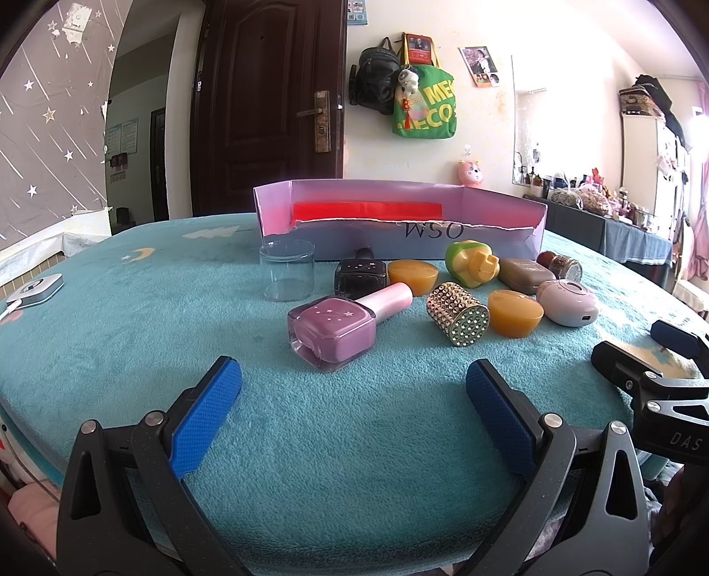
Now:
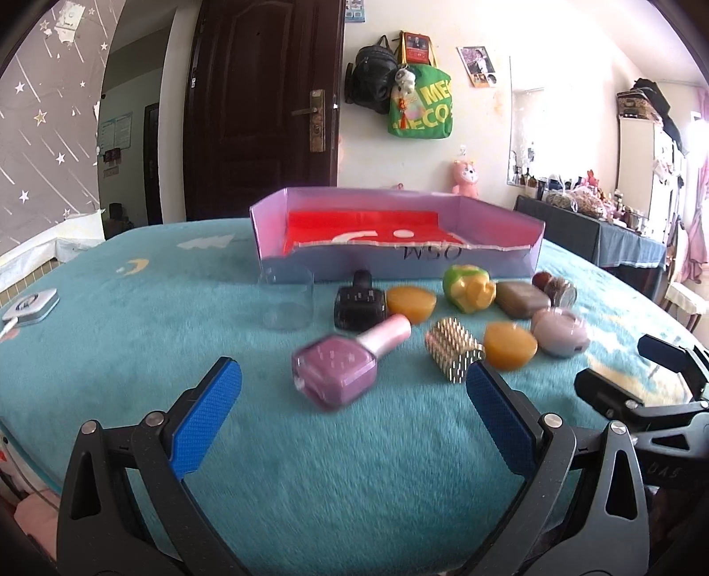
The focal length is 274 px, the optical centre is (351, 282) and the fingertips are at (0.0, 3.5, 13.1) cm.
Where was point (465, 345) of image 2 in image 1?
[469, 305]
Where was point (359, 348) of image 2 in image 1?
[358, 305]
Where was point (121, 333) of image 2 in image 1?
[122, 308]
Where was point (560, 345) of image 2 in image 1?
[567, 313]
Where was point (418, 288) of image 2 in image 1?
[420, 262]
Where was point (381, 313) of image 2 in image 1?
[382, 280]
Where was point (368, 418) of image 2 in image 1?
[366, 377]
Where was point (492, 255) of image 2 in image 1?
[494, 235]
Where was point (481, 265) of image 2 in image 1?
[483, 241]
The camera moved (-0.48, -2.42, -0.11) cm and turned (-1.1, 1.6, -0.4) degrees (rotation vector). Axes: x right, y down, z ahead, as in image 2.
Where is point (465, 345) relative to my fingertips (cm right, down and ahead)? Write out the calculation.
Same point in image 1: (469, 305)
Lens distortion: too large to triangulate
Estimated depth ≈ 13.2 cm
Right of the camera ≈ 6.0 cm
Down from the camera ≈ 3.3 cm
From the fingertips = (right, down, depth) - fingertips = (6.0, 3.3, 13.2) - (0.0, 3.5, 13.1) = (6.0, -0.2, 0.1) cm
Would closing now pinch that exact spot? no
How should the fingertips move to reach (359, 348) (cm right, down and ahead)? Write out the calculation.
Same point in image 1: (358, 305)
Lens distortion: small
With the camera's turn undone = (358, 305) rotated by (1.1, -1.6, 0.4) degrees = (350, 300)
Parallax in y = 300 - 348 = -48 px
Pixels from centre = 300 - 282 = 18 px
Depth = (focal length × move down - pixels from centre × move ahead) / parallax = (274 × (-2.42) - 18 × (-0.11)) / (-48) = (-663.08 - (-1.98)) / (-48) = -661.1 / (-48) = 13.8 cm
Right of the camera = (x - centre x) × depth / focal length = (359 - 351) × 13.8 / 274 = 0.4 cm
Down from the camera = (y - centre y) × depth / focal length = (348 - 282) × 13.8 / 274 = 3.3 cm
From the fingertips = (right, down, depth) - fingertips = (0.4, 3.3, 13.8) - (0.0, 3.5, 13.1) = (0.4, -0.2, 0.7) cm
Would closing now pinch that exact spot? maybe
